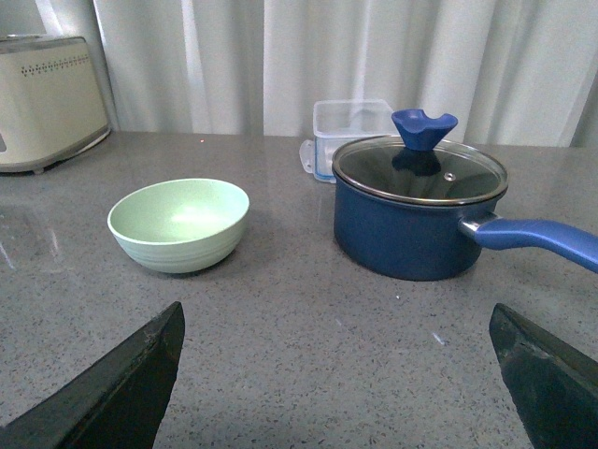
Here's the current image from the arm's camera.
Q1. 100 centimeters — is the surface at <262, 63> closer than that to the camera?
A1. Yes

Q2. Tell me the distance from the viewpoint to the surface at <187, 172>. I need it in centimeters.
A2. About 58.6 centimeters from the camera.

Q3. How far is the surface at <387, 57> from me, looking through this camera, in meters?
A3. Depth: 0.646 meters.

